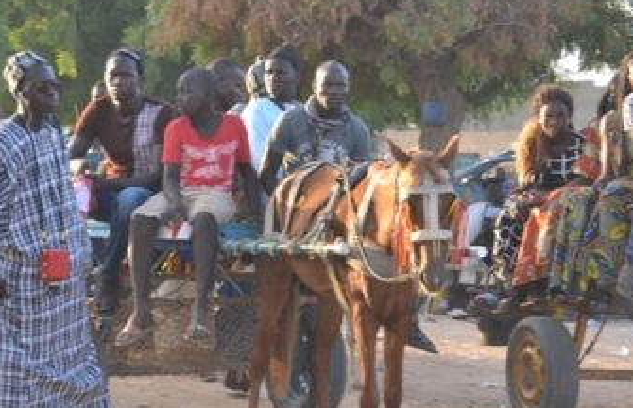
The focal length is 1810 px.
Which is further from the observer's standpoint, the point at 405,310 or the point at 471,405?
the point at 471,405

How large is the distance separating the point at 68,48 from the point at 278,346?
110 ft

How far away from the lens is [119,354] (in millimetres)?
10768

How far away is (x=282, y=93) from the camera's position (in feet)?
38.9

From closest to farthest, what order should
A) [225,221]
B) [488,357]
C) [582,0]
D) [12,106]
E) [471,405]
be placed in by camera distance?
[225,221] → [471,405] → [488,357] → [582,0] → [12,106]

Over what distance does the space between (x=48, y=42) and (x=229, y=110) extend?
3156cm

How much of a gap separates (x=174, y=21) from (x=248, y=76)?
19774mm

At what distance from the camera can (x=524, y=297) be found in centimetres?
1216

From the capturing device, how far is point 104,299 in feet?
35.6

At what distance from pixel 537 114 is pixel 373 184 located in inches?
124

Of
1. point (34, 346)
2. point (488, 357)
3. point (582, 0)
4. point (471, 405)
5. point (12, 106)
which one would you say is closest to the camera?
point (34, 346)

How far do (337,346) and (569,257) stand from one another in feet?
5.40

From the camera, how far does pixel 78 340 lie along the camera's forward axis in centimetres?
937

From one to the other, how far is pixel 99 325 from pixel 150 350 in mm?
346

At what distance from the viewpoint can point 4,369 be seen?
894cm

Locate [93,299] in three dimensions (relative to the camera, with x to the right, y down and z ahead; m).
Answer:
(-1.35, 0.58, 10.94)

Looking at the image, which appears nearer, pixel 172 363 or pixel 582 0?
pixel 172 363

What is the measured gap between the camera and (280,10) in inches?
1208

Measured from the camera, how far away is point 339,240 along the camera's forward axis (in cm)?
963

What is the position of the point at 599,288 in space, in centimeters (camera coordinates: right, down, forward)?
(183, 54, 1164)

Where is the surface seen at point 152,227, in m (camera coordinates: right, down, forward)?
(-0.94, 0.14, 10.37)

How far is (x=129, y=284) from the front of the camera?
35.9 ft
